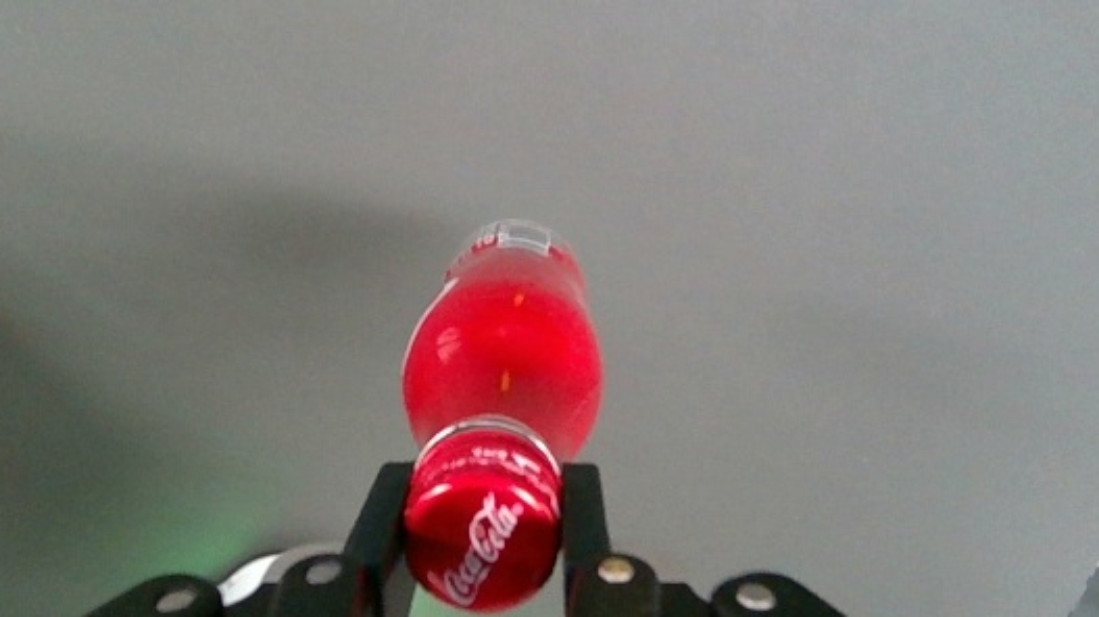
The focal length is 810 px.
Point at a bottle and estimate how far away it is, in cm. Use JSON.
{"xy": [503, 363], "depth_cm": 16.9}
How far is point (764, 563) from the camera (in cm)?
68.5
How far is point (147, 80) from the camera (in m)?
0.55
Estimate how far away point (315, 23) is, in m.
0.54
